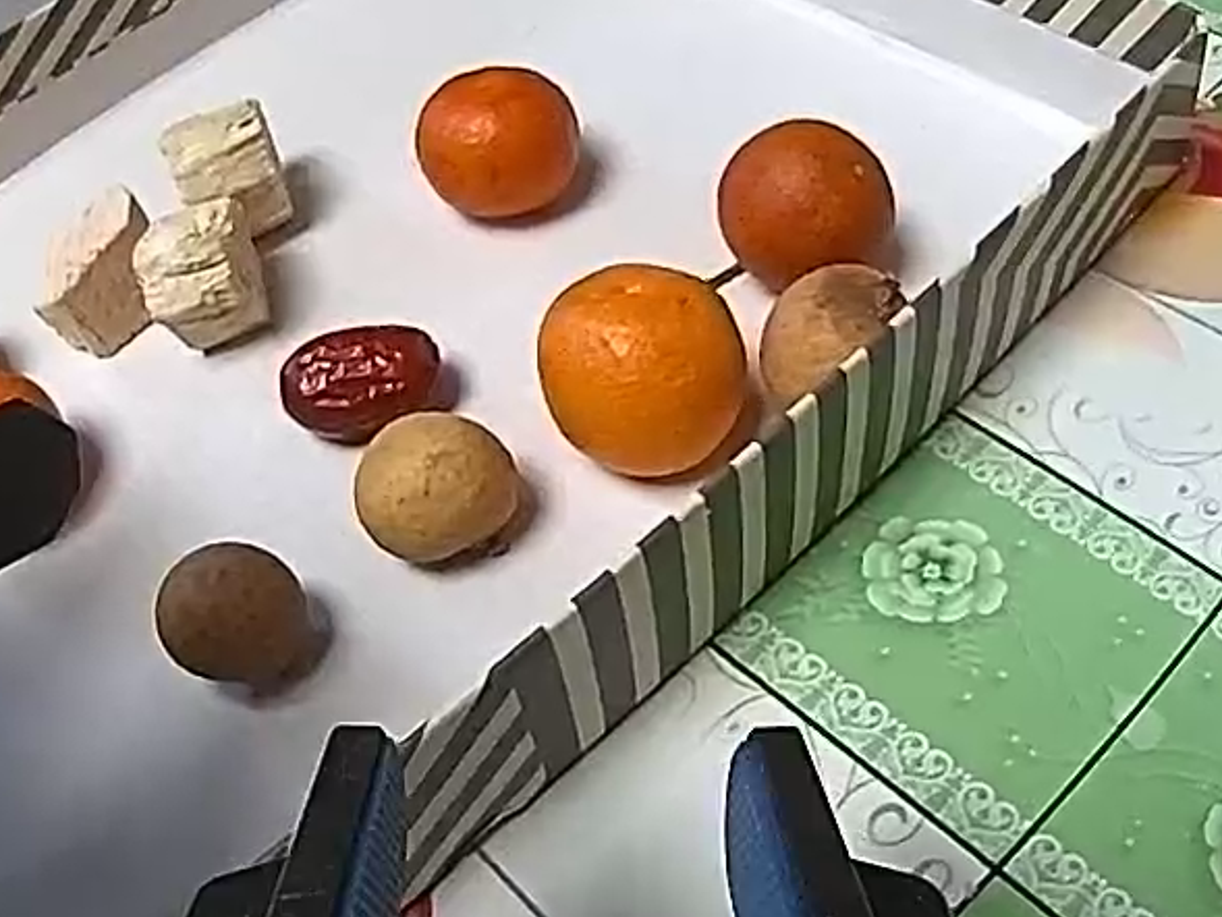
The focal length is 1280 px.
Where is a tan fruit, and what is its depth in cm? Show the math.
Pixel: (434, 492)
Opposite edges: (360, 517), (511, 454)
Span in the image = sqrt((511 - 360)**2 + (517 - 454)**2) = 164 px
Real span ~ 2.5 cm
Depth = focal length * real span / span in the image = 1280 * 2.5 / 164 = 19.5 cm
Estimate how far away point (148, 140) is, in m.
0.30
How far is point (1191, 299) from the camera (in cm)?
21.2
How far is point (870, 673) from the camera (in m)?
0.18
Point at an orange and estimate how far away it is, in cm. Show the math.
Pixel: (642, 370)
Opposite edges: (641, 264), (641, 476)
Span in the image = 476 - 264 = 212 px
Real span ~ 3.2 cm
Depth = focal length * real span / span in the image = 1280 * 3.2 / 212 = 19.3 cm
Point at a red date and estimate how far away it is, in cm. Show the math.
Pixel: (353, 380)
Opposite edges: (290, 414), (434, 342)
Span in the image = sqrt((434 - 290)**2 + (414 - 342)**2) = 161 px
Real span ~ 2.8 cm
Depth = focal length * real span / span in the image = 1280 * 2.8 / 161 = 22.3 cm
